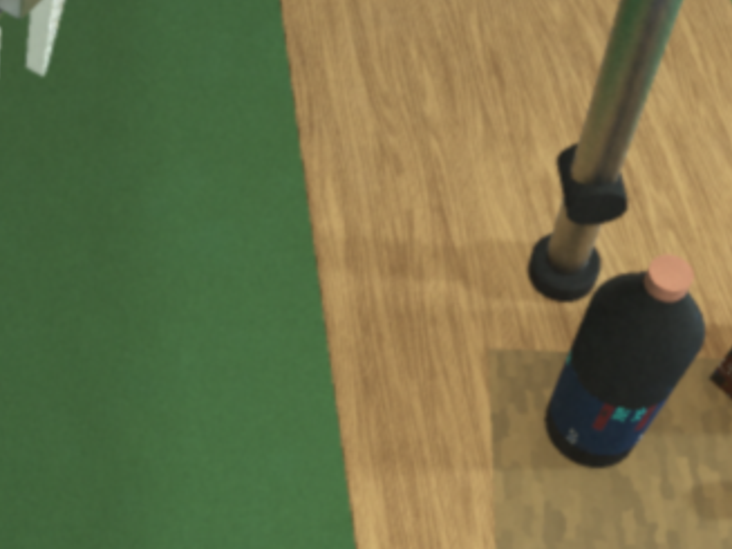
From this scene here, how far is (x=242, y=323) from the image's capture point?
5.631ft

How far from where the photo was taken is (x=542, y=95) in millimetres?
1191

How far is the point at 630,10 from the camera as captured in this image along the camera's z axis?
69.9 centimetres

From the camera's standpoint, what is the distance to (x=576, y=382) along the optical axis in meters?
0.849

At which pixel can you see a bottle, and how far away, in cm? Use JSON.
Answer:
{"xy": [625, 361], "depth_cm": 76.4}

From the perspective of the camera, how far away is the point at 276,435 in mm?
1615

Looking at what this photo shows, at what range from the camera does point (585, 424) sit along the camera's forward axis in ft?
2.910

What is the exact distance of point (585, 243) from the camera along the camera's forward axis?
38.23 inches
